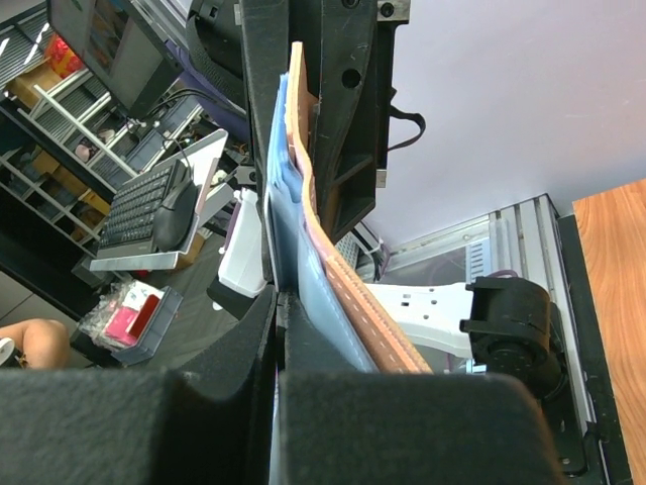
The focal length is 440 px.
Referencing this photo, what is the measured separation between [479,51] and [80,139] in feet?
14.152

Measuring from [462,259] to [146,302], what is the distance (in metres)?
3.301

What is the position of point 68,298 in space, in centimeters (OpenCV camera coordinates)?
(-242.1, 53.2, 397.7)

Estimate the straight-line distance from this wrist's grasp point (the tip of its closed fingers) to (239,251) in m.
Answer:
0.302

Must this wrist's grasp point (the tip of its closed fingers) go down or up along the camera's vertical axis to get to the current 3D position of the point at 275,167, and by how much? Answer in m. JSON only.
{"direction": "up", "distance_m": 0.039}

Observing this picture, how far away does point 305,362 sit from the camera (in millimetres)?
83

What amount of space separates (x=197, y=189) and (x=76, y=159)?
4151mm

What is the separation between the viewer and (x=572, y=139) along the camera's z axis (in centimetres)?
61.3

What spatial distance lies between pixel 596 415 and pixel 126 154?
446.9 cm

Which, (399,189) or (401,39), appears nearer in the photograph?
(401,39)

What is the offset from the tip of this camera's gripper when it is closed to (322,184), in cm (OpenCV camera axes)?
(1.4, -4.0, 1.3)

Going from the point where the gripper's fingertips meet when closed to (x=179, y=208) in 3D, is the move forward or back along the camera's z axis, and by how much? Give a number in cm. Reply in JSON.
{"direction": "forward", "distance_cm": 38.7}

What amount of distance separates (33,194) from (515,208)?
4979mm

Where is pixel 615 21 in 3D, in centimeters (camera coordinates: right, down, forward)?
(33.1, -25.1, 50.6)

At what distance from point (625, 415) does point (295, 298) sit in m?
0.445

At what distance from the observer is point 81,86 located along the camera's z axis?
13.486ft

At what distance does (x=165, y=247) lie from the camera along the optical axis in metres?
0.535

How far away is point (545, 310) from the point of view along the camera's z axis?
0.417m

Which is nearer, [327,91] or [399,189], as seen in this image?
[327,91]

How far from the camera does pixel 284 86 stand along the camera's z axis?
141mm

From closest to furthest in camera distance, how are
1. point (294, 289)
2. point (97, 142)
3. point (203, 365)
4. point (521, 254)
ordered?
point (203, 365)
point (294, 289)
point (521, 254)
point (97, 142)

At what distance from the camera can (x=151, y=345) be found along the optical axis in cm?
338.7

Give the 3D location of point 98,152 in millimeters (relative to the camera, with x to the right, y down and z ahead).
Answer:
(-2164, -871, 4046)

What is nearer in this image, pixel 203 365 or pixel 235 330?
pixel 203 365

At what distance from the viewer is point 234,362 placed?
8.3 cm

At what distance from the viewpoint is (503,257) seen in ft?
2.145

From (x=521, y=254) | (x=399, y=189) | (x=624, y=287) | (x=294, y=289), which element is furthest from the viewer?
(x=399, y=189)
